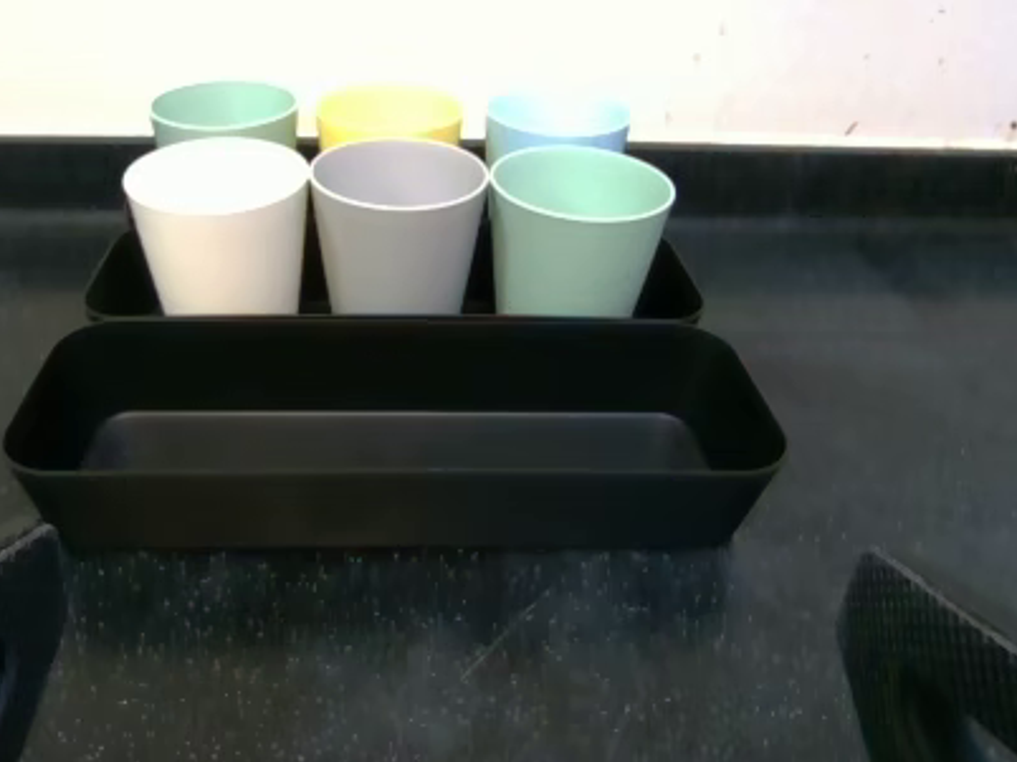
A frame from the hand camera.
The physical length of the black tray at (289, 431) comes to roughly 0.260 m.
